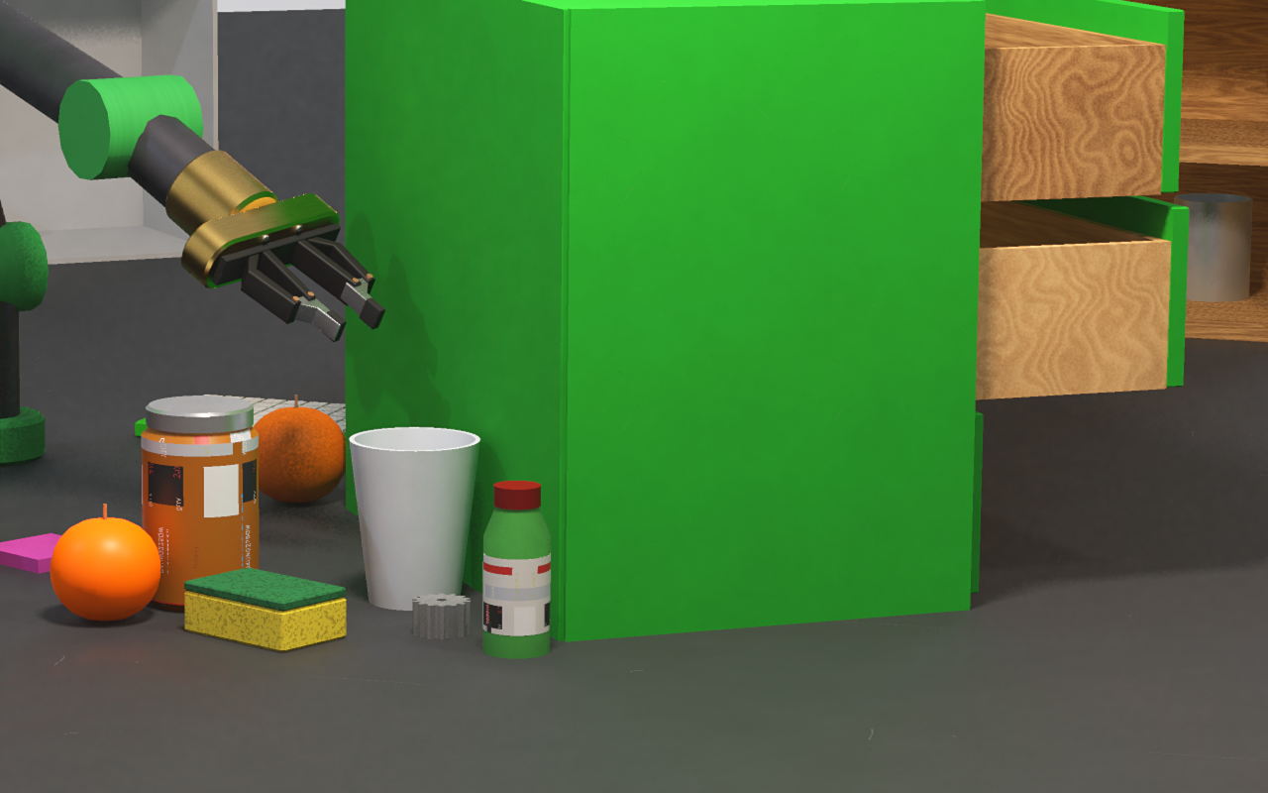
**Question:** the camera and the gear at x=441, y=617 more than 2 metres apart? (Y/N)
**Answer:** Y.

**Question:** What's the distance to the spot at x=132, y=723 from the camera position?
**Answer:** 2.44 metres.

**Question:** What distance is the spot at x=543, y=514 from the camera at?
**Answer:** 2.67 metres.

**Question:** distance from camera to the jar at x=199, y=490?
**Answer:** 2.71 metres.

